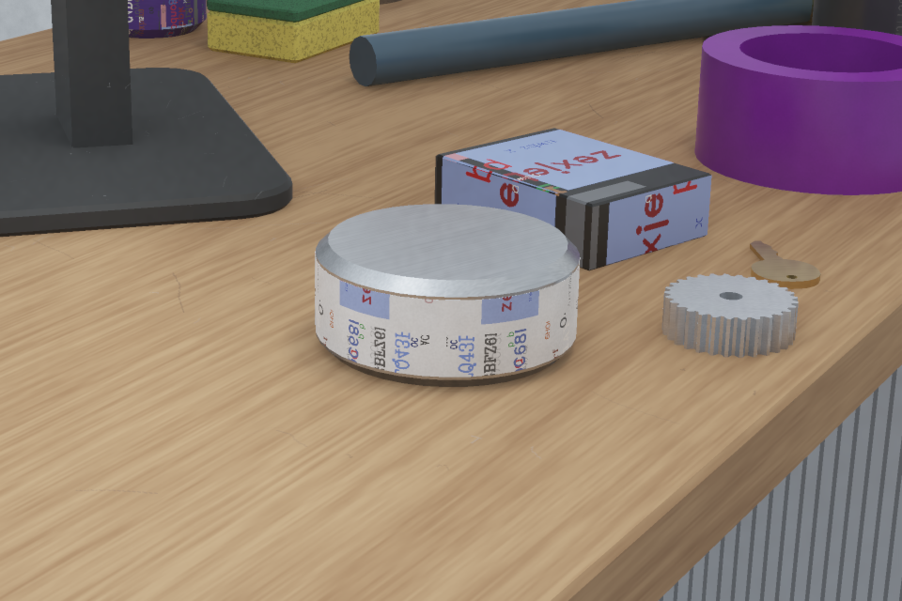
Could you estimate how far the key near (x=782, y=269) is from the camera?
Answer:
69.1 centimeters
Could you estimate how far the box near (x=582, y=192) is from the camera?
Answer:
69.8 centimeters
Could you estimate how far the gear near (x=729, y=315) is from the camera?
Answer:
61.5 centimeters
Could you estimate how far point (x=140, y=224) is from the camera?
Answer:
72.8 centimeters
